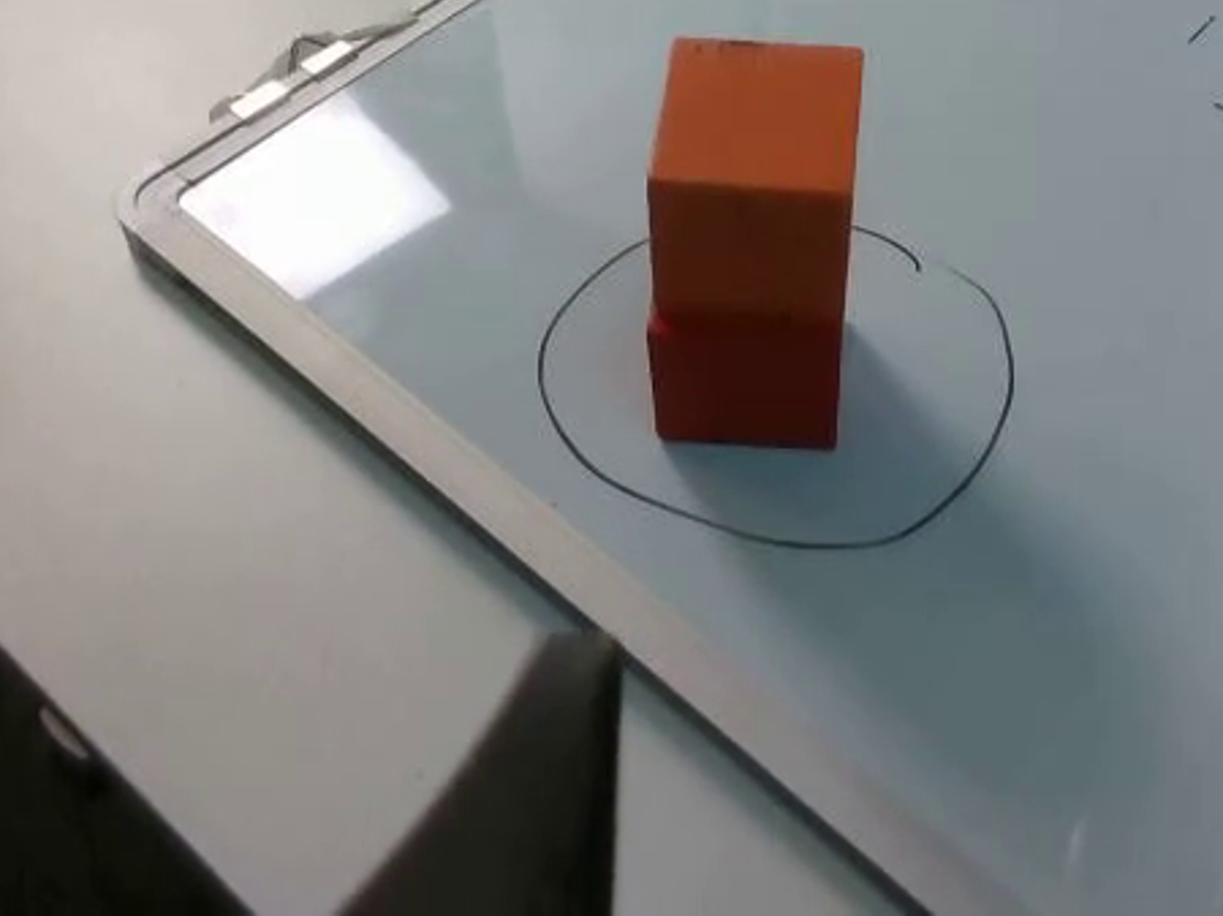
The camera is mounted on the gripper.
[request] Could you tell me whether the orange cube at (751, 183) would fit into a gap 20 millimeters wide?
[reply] Nope
